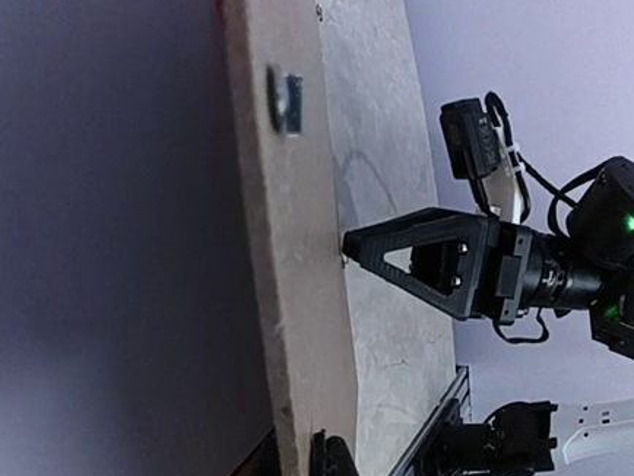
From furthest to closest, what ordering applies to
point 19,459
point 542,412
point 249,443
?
point 542,412 > point 249,443 > point 19,459

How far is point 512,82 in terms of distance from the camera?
75.5 cm

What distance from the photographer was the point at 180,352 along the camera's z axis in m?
0.235

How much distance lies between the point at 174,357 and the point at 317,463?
16.4 cm

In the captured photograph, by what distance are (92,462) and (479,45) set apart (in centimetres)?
79.9

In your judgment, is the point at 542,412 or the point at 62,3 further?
the point at 542,412

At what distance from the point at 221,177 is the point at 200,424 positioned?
131mm

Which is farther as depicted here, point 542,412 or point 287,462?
point 542,412

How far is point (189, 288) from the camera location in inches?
9.68

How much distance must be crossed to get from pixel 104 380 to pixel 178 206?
0.305 ft

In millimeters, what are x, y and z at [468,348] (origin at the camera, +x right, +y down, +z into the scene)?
(249, 183, 817)

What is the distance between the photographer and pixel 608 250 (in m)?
0.327

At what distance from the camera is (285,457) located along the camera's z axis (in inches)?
2.93

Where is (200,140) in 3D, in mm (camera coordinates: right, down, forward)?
(-61, -51, 266)

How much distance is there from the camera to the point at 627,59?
0.667 metres

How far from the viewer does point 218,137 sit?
280 millimetres

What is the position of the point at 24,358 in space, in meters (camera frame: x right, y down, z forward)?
(-0.103, 0.045, 0.160)

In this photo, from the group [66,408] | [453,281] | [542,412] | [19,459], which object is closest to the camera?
[19,459]

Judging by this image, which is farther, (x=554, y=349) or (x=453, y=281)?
(x=554, y=349)

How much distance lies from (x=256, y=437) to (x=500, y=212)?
0.719ft

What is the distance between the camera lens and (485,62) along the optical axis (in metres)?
0.770

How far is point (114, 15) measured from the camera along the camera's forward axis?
214 mm

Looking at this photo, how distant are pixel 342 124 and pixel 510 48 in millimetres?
465
